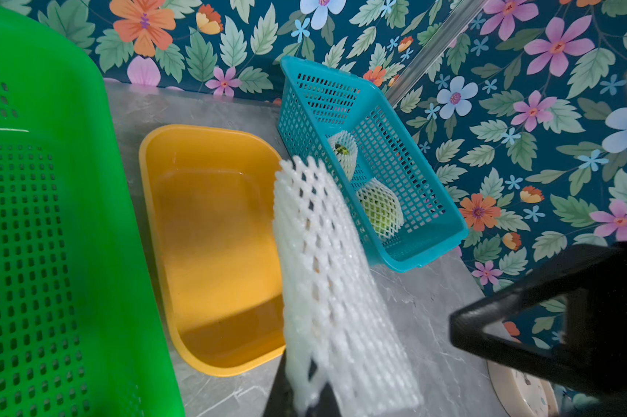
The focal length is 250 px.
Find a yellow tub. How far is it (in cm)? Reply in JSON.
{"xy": [209, 169], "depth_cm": 33.4}
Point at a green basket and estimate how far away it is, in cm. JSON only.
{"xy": [70, 371], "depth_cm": 18.8}
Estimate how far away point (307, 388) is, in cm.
6.7
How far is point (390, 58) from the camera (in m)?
0.573
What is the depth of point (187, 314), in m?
0.246
